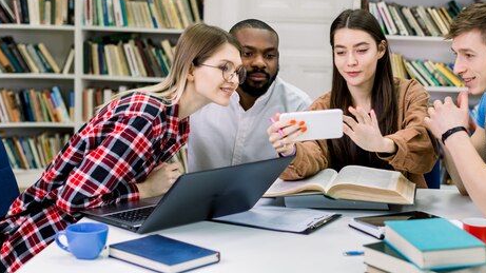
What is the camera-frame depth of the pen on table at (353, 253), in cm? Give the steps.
Edge pixels: (343, 253), (363, 253)
True size across the view ≈ 4.3 cm
Size in the image = 363 − 343 = 20 px
Focal length ≈ 690 px
Distance from the camera = focal length × true size / size in the image = 690 × 4.3 / 20 = 148.3 cm
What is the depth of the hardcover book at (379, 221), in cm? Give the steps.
Edge pixels: (349, 226), (439, 217)
True size across the view ≈ 22.1 cm
Size in the image = √((439 − 349)² + (226 − 217)²) = 90 px
Distance from the camera = focal length × true size / size in the image = 690 × 22.1 / 90 = 169.4 cm
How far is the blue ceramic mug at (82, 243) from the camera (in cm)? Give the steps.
Edge pixels: (54, 240), (107, 240)
True size across the view ≈ 10.5 cm
Size in the image = 107 − 54 = 53 px
Distance from the camera = focal length × true size / size in the image = 690 × 10.5 / 53 = 136.7 cm
